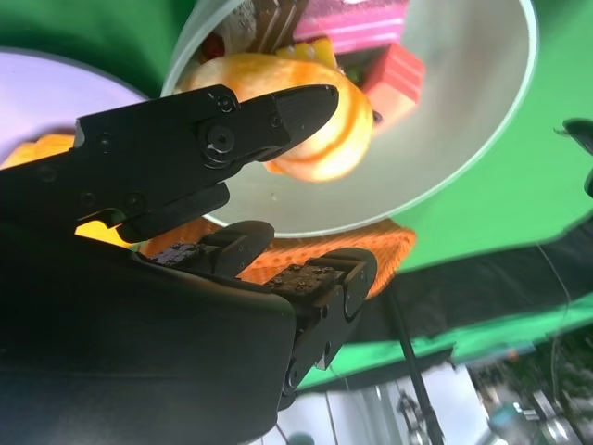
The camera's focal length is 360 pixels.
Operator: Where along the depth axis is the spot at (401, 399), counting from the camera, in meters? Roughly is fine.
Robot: 1.37 m
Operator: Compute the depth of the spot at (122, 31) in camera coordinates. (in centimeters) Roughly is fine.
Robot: 21 cm
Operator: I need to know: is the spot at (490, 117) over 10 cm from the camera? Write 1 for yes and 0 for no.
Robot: 1
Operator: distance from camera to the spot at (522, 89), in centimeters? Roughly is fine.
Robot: 21 cm
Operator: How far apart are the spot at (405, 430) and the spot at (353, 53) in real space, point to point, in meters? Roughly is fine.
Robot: 1.50 m
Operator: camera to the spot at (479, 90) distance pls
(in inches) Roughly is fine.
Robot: 9 in
